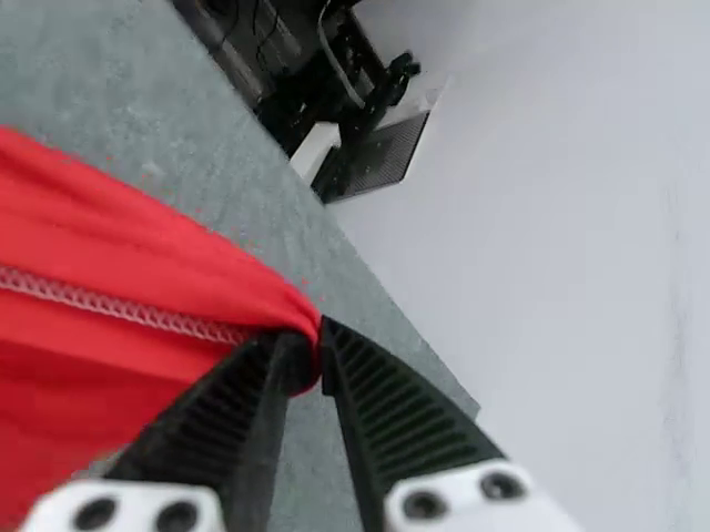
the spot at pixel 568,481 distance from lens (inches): 21.2
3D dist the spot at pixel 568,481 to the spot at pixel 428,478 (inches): 21.5
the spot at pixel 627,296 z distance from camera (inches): 25.4
